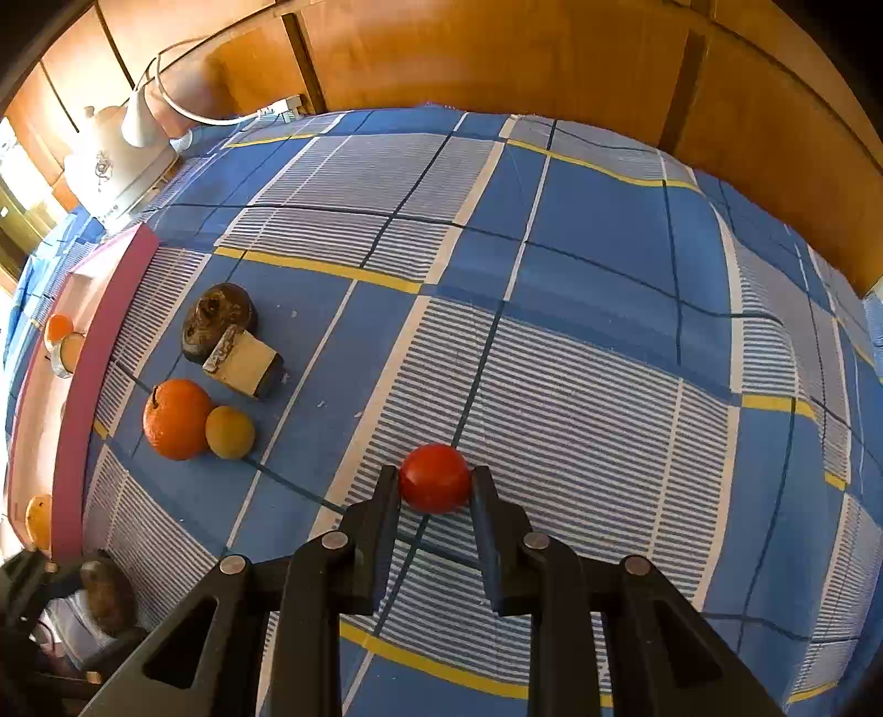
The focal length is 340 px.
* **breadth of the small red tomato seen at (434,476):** 2.5 centimeters
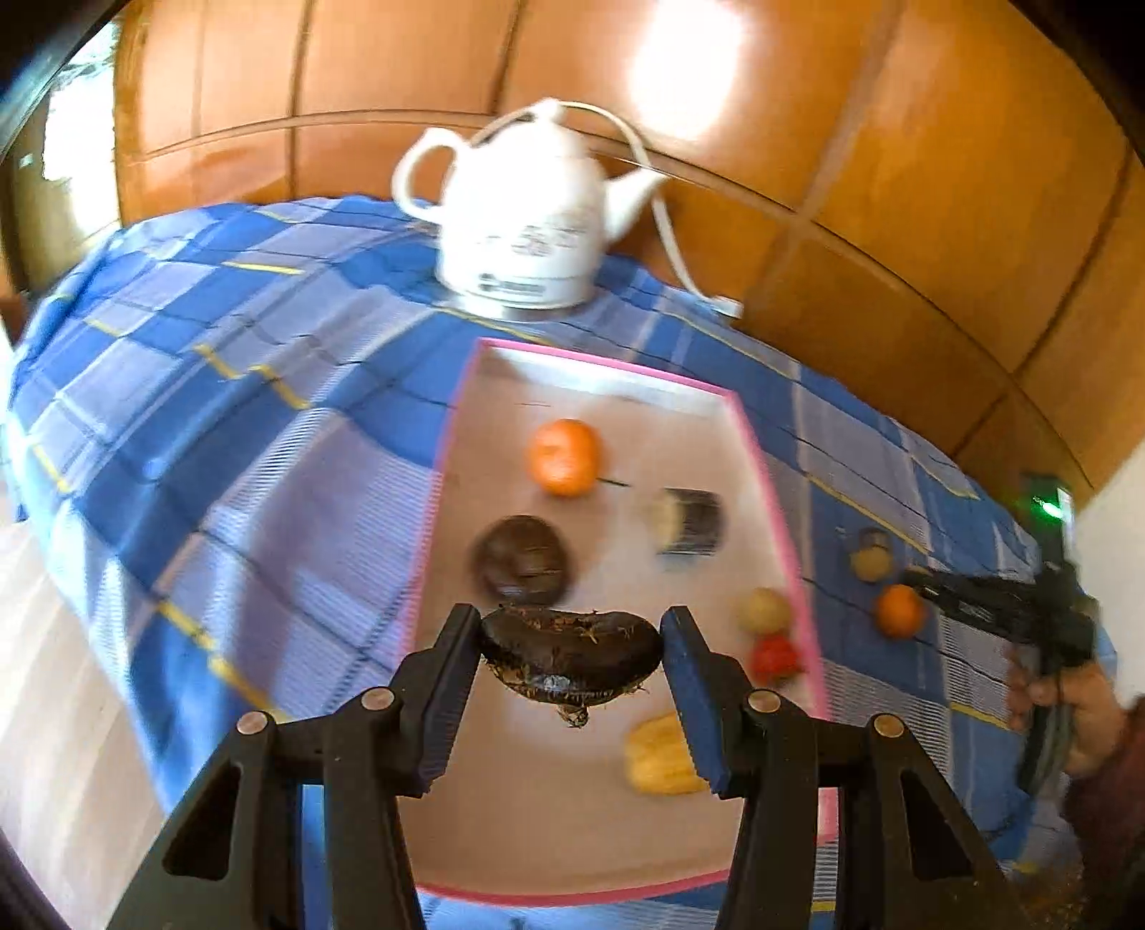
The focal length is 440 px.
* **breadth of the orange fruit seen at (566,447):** 3.8 centimeters
